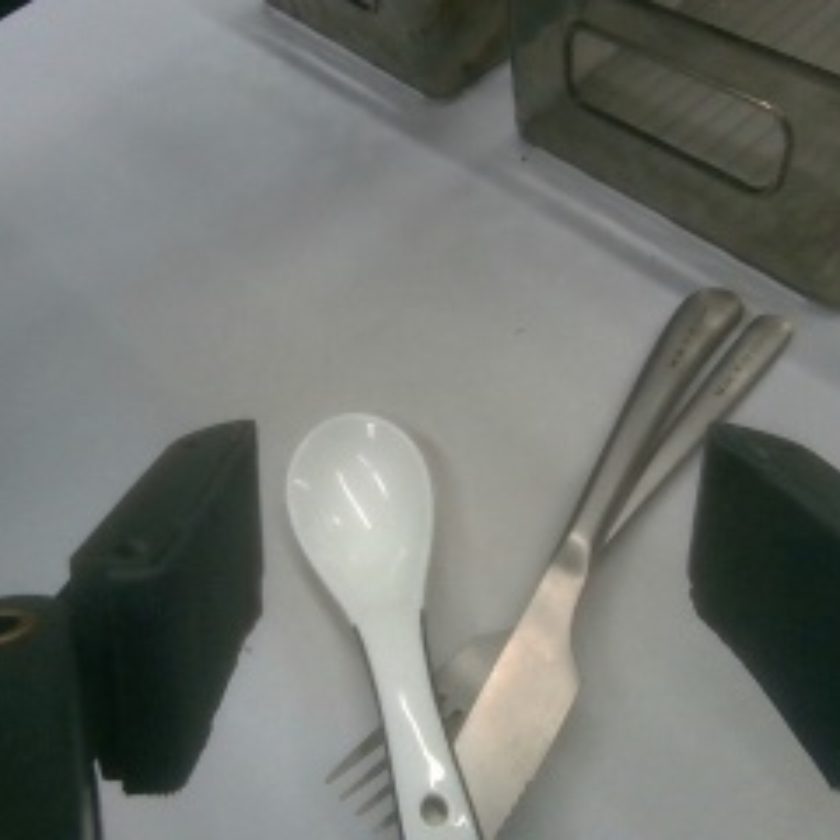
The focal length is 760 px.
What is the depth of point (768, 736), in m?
0.183
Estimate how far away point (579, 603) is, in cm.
19.9
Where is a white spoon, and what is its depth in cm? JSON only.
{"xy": [362, 498], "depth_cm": 22.4}
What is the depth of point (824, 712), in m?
0.076
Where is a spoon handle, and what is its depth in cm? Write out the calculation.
Position in the image: (428, 771)
Endpoints: (385, 734), (439, 722)
Size in the image = √((439 - 385)² + (734 - 722)²) = 55 px
Real size ≈ 1.3 cm
Depth = focal length · real size / size in the image = 760 · 1.3 / 55 = 18.0 cm
